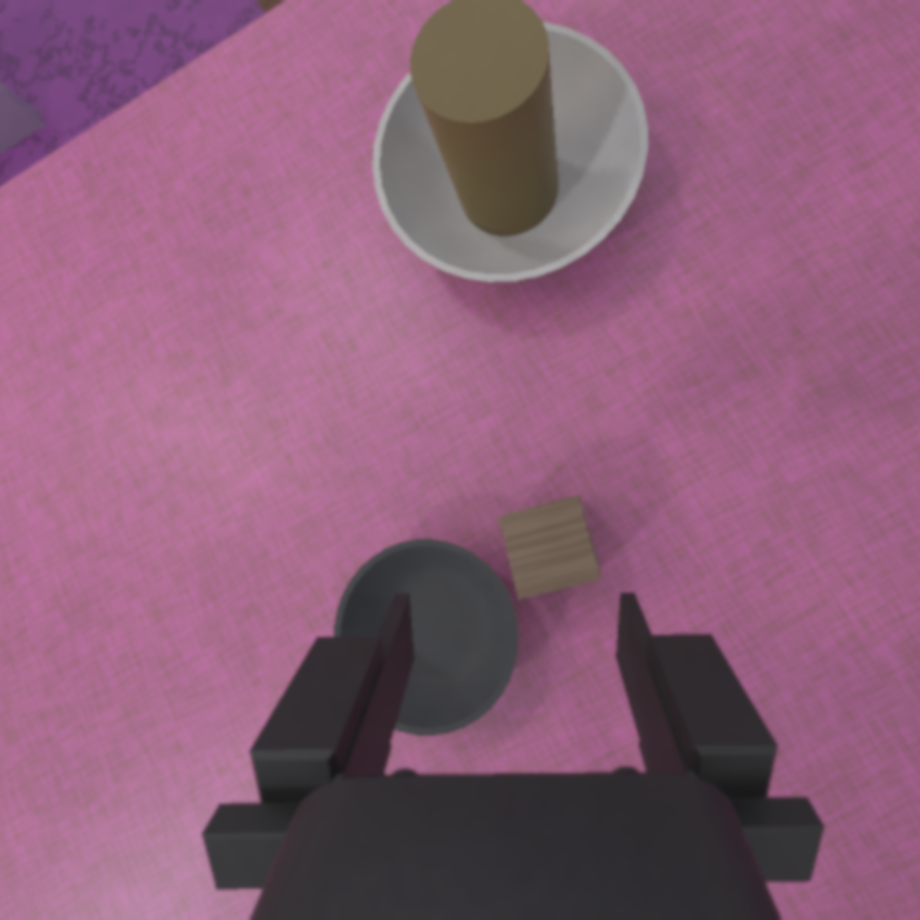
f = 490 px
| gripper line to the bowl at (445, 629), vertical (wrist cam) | down by 5.1 centimetres |
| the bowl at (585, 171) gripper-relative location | right by 3.3 centimetres, up by 14.5 centimetres and forward by 14.0 centimetres |
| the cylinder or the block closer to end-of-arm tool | the block |
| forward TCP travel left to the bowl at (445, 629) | 6.7 centimetres |
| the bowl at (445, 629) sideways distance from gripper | left by 3.1 centimetres |
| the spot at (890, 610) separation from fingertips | 16.5 centimetres |
